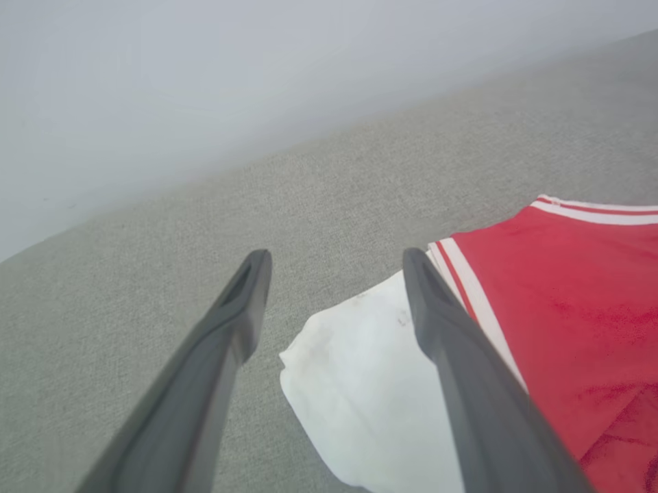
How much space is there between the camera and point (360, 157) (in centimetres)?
33.3

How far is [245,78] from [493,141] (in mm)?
347

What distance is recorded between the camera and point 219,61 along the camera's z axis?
44.5 cm

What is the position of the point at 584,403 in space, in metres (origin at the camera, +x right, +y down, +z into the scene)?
(0.125, 0.078, 0.155)

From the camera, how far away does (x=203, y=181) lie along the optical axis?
0.371 meters

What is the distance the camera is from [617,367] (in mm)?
162

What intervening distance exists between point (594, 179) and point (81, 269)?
0.451m

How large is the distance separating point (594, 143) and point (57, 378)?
470 millimetres

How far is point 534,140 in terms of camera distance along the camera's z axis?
292 millimetres

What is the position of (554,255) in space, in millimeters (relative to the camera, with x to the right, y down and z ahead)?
(150, 6, 213)

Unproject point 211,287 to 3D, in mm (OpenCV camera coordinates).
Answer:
(-90, 32, 266)

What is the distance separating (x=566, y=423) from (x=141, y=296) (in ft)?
0.966

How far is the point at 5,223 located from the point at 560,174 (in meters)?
0.743

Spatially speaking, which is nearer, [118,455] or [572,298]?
[118,455]

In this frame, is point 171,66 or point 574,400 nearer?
point 574,400

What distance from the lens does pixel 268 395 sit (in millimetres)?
208

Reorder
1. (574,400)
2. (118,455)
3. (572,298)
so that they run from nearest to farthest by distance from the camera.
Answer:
(118,455) → (574,400) → (572,298)

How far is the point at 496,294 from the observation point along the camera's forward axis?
20.5 centimetres

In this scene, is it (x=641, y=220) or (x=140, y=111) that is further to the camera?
(x=140, y=111)

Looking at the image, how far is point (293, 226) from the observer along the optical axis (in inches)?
11.31

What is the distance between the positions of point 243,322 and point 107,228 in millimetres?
342

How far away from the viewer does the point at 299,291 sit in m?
0.247

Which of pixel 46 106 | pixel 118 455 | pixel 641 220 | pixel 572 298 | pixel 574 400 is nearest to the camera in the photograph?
pixel 118 455
